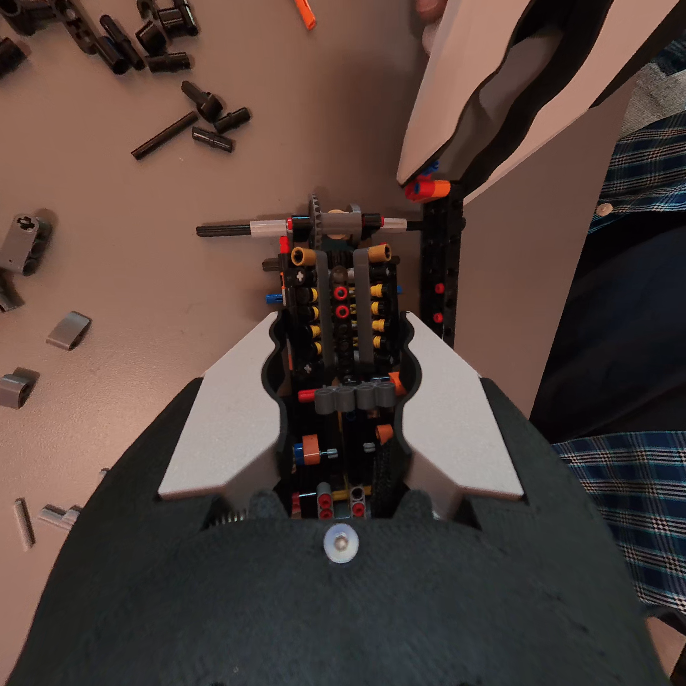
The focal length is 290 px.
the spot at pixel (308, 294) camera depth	12.3 cm.
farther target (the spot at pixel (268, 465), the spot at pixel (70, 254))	The spot at pixel (70, 254).
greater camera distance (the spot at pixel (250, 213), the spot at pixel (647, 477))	The spot at pixel (647, 477).
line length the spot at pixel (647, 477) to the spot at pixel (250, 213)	29.0 cm.
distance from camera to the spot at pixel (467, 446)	7.0 cm.
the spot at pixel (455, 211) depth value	14.4 cm.
